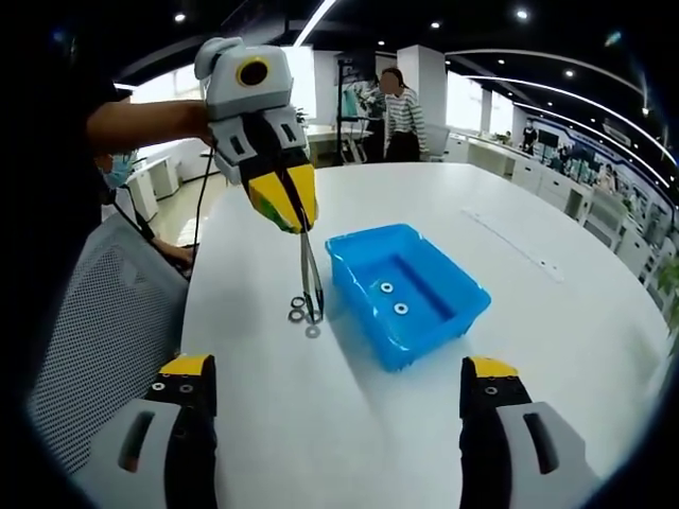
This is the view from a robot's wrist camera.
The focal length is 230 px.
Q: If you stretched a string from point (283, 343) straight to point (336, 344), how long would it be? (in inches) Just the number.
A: 2.2
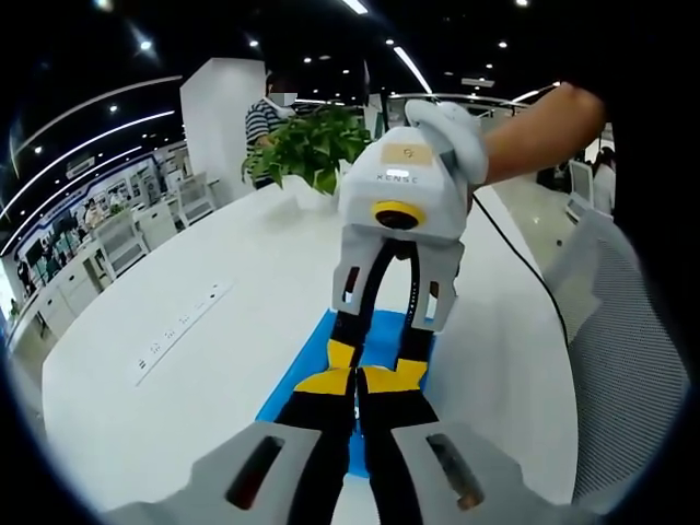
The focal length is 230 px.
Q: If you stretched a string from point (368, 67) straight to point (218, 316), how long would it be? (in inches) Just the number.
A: 80.5
